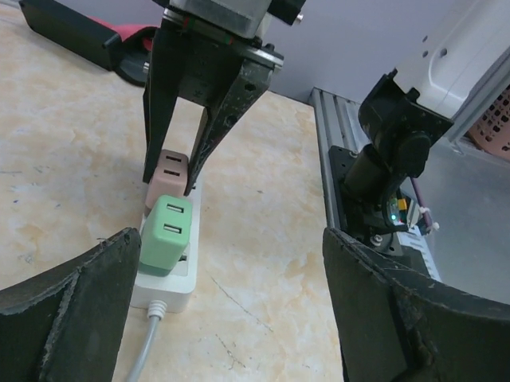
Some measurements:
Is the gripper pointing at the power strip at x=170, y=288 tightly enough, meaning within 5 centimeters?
No.
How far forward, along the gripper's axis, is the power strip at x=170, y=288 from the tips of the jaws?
Roughly 3 centimeters.
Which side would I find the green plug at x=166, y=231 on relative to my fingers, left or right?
Left for the green plug at x=166, y=231.
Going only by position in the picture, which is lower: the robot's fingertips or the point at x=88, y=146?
The robot's fingertips are lower in the picture.
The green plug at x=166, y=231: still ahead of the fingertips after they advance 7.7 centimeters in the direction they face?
No.
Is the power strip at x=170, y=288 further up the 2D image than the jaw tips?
No.
